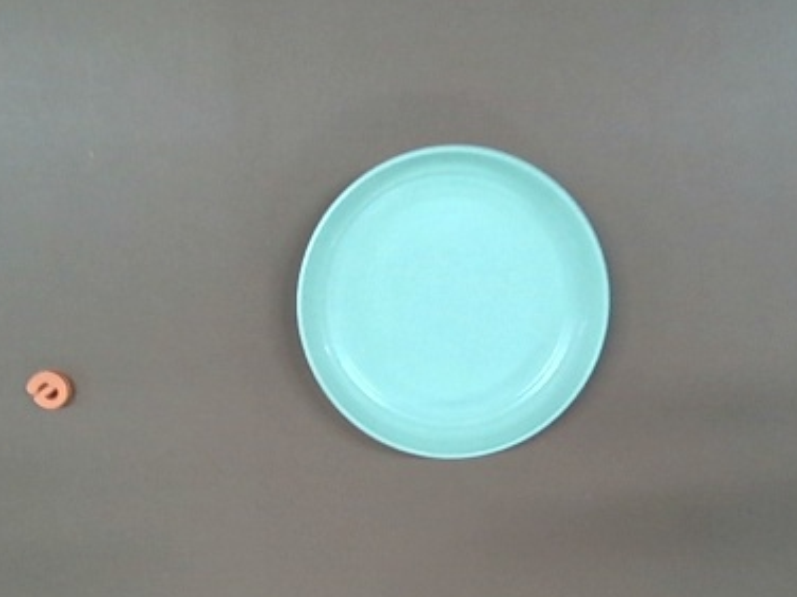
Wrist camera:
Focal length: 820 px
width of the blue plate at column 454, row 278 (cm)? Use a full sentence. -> The real-world width of the blue plate at column 454, row 278 is close to 19.7 cm.
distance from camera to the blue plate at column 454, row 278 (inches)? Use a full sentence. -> From the viewpoint of this photo, the blue plate at column 454, row 278 is 21.0 in away.
